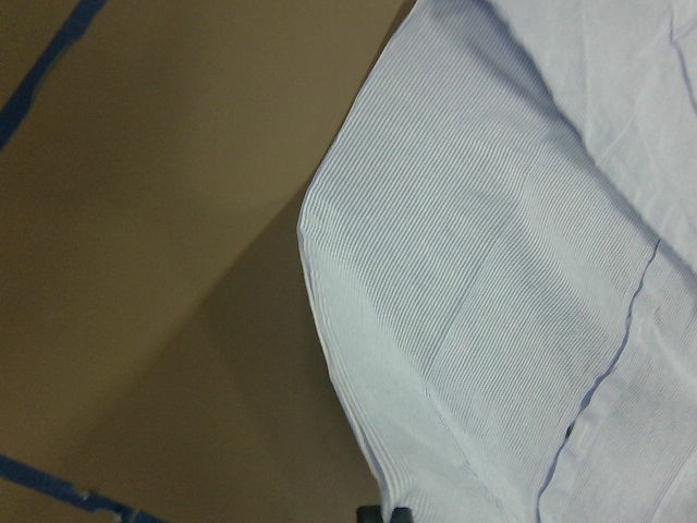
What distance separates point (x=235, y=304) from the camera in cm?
29.1
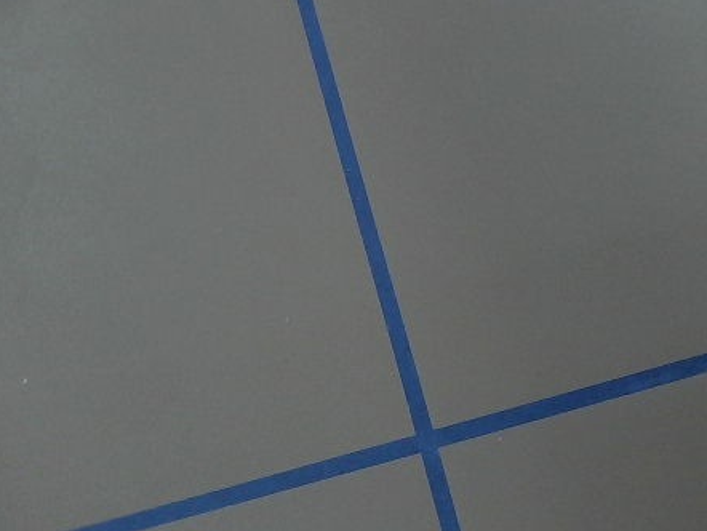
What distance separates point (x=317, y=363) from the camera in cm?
43.3
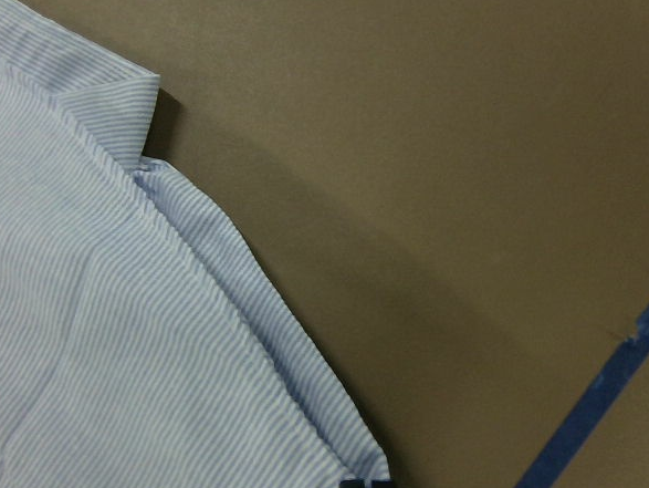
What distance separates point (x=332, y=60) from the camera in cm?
22.7
